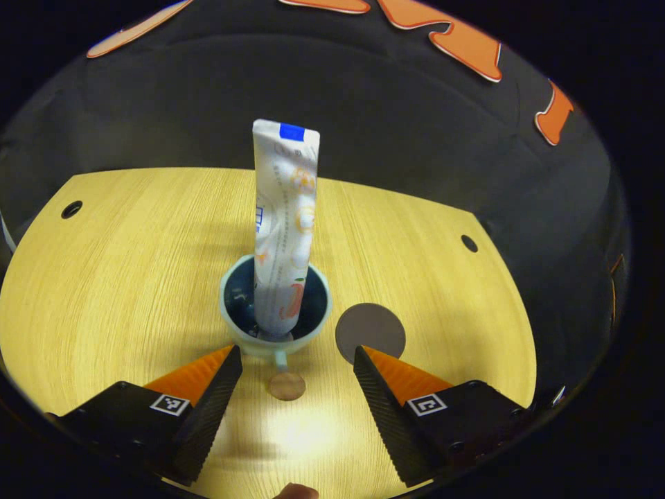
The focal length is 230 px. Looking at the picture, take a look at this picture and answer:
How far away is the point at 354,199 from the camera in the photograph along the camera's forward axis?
1.528ft

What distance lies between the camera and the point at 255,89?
0.794 feet

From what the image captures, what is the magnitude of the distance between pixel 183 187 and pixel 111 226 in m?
0.17

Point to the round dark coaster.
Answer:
(370, 331)

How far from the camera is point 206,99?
0.23m

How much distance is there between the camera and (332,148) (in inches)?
15.15

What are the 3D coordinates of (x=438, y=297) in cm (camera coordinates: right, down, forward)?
(19.6, 9.6, 36.1)

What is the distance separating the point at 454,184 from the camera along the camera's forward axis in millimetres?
506

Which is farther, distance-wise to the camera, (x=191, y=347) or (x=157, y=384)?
(x=191, y=347)

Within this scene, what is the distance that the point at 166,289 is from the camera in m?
0.22

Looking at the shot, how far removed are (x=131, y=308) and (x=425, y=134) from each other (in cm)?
59.1

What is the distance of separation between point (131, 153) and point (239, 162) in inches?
9.63

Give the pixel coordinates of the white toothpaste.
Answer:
(285, 222)

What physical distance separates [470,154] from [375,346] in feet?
1.62

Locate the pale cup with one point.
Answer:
(251, 344)

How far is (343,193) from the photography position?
18.48 inches

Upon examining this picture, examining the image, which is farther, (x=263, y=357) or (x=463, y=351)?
(x=463, y=351)

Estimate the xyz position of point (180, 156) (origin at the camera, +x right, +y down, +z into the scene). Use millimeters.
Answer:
(-285, -212, 320)

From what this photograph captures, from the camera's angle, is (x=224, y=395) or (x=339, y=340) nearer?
(x=224, y=395)

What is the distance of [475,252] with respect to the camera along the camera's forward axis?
1.666 ft
